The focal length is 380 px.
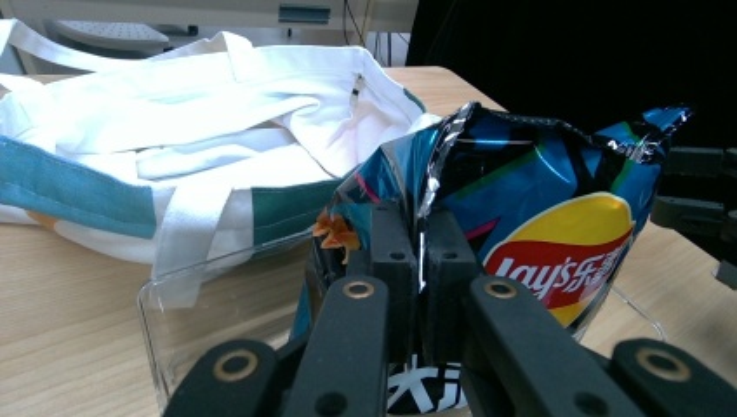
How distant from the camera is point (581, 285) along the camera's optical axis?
14.1 cm

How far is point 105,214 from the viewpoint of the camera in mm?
185

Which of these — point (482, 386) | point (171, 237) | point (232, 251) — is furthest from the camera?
point (232, 251)

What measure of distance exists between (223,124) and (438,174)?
314 millimetres

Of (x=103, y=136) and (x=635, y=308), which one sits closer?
(x=103, y=136)

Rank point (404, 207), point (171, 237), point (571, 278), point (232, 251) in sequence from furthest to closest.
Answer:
point (232, 251) → point (171, 237) → point (571, 278) → point (404, 207)

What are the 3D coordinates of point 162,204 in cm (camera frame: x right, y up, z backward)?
(-10.1, 0.2, -18.4)

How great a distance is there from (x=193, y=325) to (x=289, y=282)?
2.81 inches

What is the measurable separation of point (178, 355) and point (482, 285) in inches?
8.84

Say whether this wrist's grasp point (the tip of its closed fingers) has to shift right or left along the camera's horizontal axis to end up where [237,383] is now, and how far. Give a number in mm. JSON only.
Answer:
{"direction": "left", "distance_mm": 28}

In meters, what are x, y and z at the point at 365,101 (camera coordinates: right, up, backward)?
(-0.003, 0.109, -0.382)

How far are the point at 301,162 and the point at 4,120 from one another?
0.217 m

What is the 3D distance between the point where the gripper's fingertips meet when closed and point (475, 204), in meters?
0.024

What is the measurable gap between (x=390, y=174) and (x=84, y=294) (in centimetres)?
24.0

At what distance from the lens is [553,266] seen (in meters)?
0.131

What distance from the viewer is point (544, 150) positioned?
0.350 feet

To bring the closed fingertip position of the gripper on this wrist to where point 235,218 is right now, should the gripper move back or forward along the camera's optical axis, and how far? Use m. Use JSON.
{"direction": "forward", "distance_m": 0.084}

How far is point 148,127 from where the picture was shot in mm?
332

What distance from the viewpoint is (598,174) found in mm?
114

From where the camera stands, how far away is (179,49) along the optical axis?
46.3 centimetres

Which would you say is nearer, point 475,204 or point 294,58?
point 475,204

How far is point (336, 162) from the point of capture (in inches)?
15.26

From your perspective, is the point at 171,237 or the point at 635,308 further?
the point at 635,308

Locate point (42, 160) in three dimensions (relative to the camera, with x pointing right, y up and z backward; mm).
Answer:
(-156, 23, -178)

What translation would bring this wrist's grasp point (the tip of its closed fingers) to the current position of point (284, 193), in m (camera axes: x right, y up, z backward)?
(-0.056, 0.016, -0.092)

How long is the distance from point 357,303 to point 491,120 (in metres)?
0.063

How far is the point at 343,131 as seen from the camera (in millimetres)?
405
